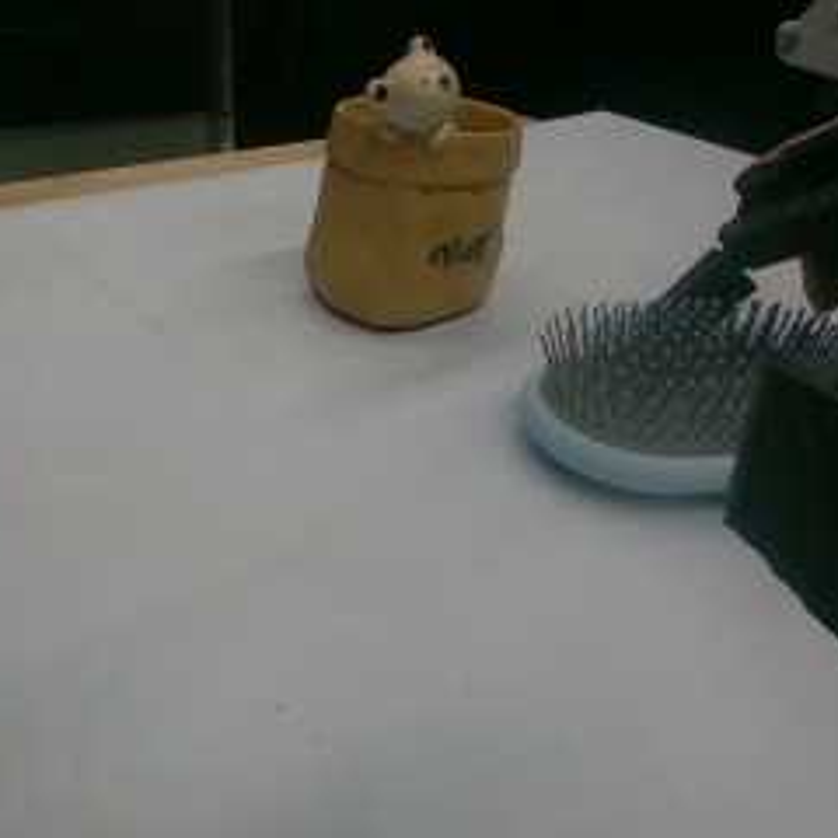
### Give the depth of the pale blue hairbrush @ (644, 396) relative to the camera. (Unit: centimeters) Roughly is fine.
23 centimeters

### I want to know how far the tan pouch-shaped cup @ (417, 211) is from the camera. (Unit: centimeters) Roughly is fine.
28 centimeters

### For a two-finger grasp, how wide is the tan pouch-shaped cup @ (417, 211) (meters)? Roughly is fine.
0.07 meters

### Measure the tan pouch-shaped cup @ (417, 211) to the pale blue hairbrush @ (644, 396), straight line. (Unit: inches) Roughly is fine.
4 inches

